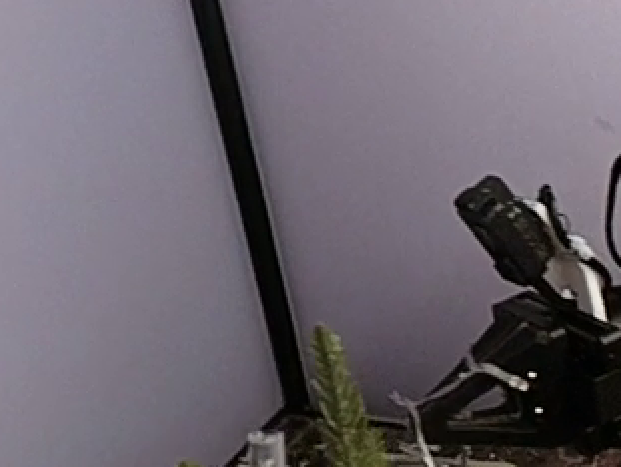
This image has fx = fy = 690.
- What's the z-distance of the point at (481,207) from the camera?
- Approx. 330 millimeters.
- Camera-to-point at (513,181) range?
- Approx. 822 millimeters.
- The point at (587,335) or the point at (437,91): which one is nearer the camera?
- The point at (587,335).
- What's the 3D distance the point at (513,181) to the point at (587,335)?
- Approx. 526 millimeters.
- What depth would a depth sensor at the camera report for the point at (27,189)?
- Approx. 682 millimeters.
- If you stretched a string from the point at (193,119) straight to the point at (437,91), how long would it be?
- Approx. 330 millimeters.
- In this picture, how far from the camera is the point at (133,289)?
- Approx. 816 millimeters.
